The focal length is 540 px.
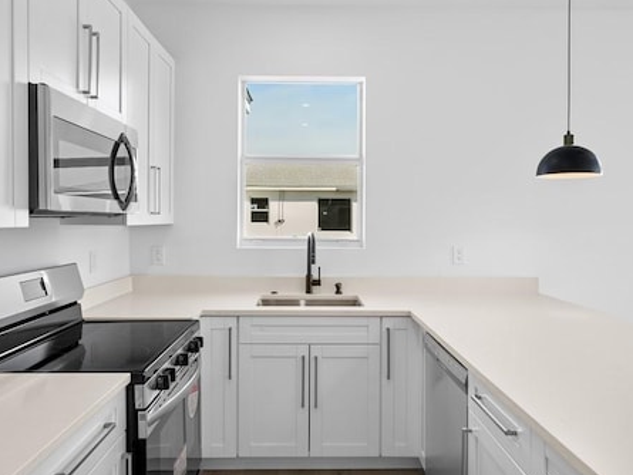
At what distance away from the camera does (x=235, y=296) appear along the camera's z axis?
3.16 m

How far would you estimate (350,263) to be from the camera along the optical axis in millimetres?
3387

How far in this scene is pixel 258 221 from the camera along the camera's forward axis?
11.4 feet

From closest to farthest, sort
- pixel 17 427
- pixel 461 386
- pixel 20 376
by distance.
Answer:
pixel 17 427
pixel 20 376
pixel 461 386

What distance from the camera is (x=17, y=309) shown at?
1923mm

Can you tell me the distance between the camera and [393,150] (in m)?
3.37

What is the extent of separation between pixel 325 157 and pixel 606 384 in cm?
232

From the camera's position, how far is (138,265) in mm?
3334

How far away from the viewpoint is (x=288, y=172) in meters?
3.49

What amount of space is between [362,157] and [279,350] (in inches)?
53.8

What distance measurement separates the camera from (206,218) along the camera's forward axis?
335 centimetres

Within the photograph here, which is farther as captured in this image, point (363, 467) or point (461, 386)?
point (363, 467)

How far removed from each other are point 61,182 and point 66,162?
72 mm

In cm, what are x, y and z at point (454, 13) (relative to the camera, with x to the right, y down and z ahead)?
(85, -139, 337)

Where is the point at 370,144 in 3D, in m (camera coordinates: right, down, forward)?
(0.34, -0.58, 3.37)

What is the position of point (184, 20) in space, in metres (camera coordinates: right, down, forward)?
(-0.81, -1.33, 3.32)

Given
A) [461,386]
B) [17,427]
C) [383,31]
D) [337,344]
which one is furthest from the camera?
[383,31]

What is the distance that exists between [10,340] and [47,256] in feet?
1.97

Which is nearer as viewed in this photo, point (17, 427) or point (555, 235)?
point (17, 427)

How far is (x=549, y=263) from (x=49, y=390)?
2943 mm

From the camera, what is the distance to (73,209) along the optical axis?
178cm

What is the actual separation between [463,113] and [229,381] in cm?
213

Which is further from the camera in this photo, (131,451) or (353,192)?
(353,192)
